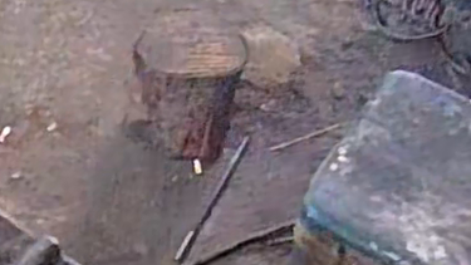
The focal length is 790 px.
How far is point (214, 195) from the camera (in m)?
1.401
